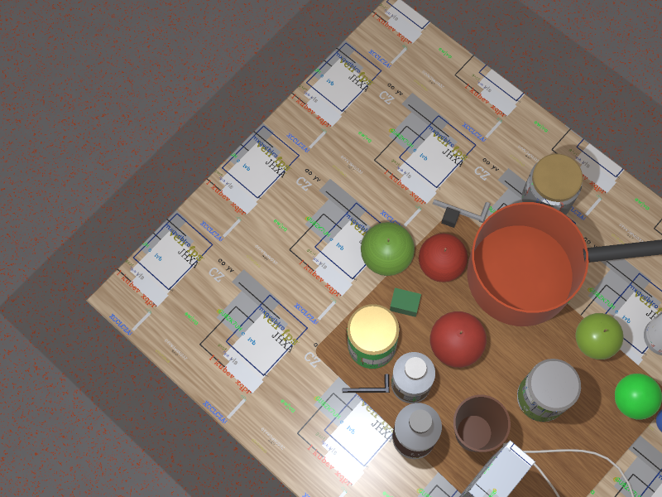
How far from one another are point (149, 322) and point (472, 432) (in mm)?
519

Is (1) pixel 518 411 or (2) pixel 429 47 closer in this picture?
(1) pixel 518 411

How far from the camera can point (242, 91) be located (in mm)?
2394

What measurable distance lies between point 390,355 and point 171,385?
815 millimetres

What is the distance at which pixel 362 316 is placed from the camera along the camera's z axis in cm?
145.8

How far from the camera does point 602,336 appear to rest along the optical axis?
1488 millimetres

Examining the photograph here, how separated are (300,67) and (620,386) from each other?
1.223 m

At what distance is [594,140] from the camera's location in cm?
233.5

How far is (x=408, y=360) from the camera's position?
1.424 m

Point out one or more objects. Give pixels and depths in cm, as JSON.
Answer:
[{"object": "can", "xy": [549, 390], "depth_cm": 141.9}, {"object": "cube", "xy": [450, 217], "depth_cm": 159.3}]

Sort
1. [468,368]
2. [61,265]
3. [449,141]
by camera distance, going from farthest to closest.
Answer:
[61,265]
[449,141]
[468,368]

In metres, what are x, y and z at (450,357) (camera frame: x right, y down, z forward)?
(0.174, 0.158, 1.486)

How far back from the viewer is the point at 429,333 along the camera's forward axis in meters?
1.560

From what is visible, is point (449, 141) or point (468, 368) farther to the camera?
point (449, 141)

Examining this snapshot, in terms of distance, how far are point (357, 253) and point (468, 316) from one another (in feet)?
0.699

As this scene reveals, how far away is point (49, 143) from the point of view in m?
2.365

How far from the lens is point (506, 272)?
62.28 inches

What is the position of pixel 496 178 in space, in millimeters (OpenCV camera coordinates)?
(266, -112, 1637)
